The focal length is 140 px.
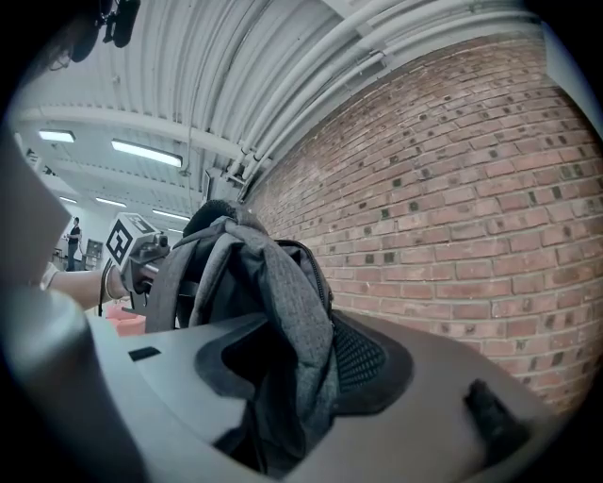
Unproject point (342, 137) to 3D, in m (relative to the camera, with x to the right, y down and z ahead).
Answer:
(0.262, -0.697, 0.815)

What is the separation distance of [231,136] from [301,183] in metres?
1.511

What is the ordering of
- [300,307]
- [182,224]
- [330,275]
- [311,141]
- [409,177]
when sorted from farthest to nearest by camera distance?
1. [182,224]
2. [311,141]
3. [330,275]
4. [409,177]
5. [300,307]

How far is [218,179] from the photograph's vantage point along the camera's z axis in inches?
82.86

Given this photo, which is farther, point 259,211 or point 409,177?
point 259,211

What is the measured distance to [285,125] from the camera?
1.116 m

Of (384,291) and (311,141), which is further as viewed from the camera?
(311,141)

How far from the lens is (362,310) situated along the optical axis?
0.524m

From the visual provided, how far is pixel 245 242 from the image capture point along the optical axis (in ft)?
0.336

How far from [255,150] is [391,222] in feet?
5.515

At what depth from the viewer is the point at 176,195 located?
9.639 ft

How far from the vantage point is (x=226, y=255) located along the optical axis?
4.08 inches

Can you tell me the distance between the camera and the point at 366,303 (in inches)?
20.34

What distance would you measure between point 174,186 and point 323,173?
146.86 inches

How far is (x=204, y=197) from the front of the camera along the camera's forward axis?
264.3 cm

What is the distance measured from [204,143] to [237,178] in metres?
0.700

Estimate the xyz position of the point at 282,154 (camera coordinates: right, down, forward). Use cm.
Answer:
(-25.5, -104.9, 155.6)
